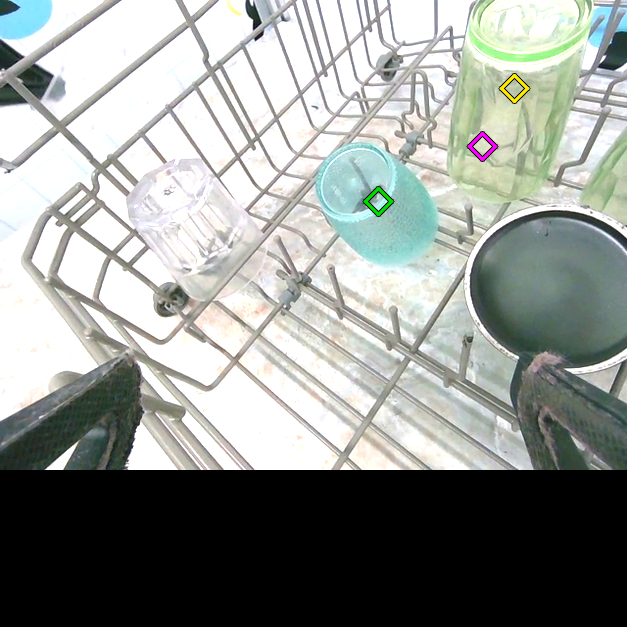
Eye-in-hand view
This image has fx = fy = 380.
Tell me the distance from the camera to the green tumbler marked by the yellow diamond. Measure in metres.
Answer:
0.222 m.
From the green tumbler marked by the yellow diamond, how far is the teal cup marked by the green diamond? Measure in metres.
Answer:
0.102 m.
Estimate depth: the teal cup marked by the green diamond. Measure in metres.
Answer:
0.238 m.
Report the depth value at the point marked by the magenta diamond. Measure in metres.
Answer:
0.274 m.
